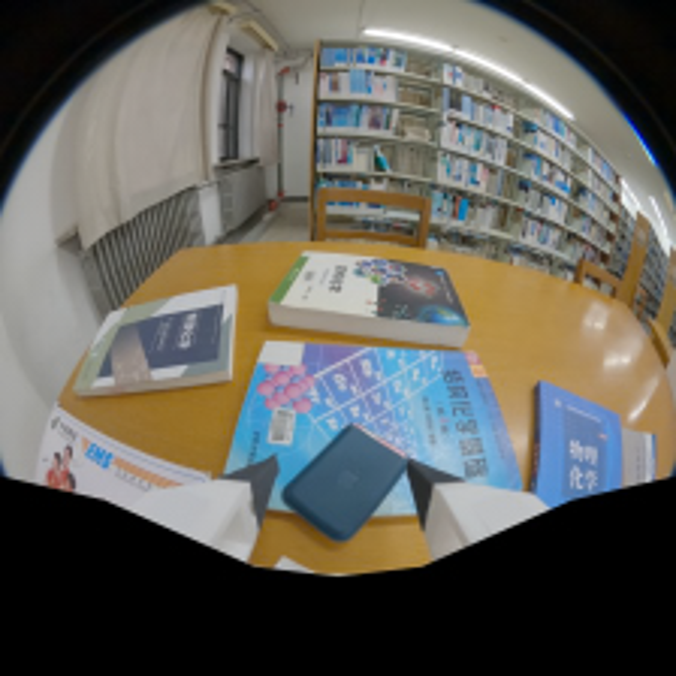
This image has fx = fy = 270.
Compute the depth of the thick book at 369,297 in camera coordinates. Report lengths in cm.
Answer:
34.6 cm.
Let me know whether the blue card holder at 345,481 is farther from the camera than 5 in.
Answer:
Yes.
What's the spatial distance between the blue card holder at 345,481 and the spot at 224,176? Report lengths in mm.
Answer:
2937 mm.
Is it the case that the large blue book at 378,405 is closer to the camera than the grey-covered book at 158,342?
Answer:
Yes.
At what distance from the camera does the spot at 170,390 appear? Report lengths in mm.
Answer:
252 mm.
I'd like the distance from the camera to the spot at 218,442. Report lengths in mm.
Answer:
214 mm.
